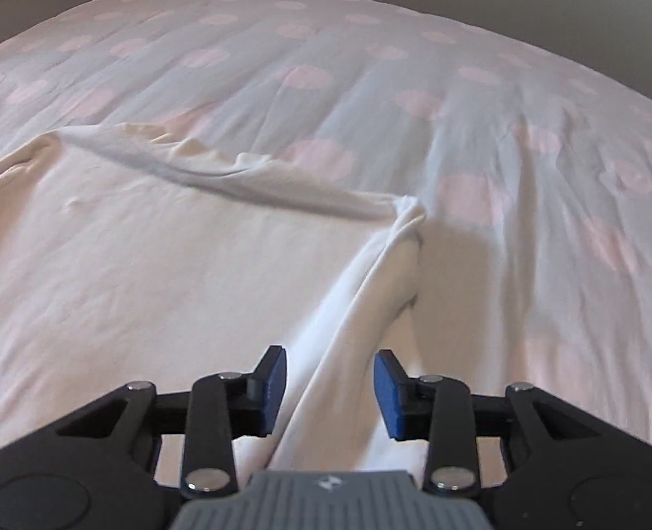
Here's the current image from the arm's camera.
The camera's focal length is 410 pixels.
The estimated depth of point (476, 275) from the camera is 30.5cm.
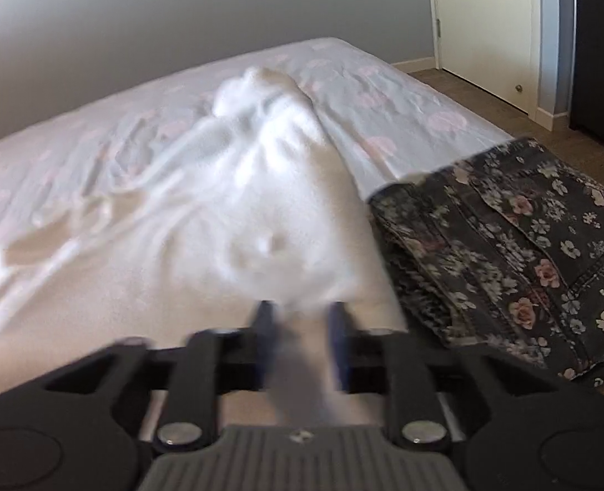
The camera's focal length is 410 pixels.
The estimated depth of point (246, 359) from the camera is 8.6cm.
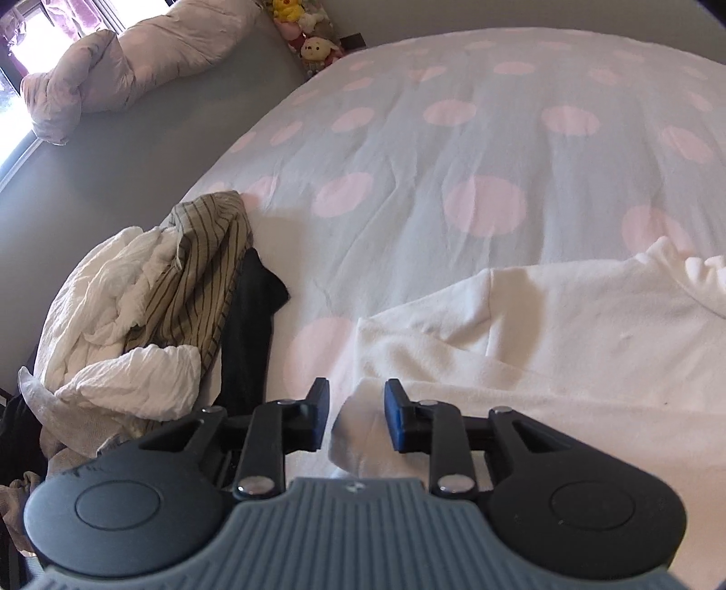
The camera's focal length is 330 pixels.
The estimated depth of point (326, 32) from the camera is 137.2cm.
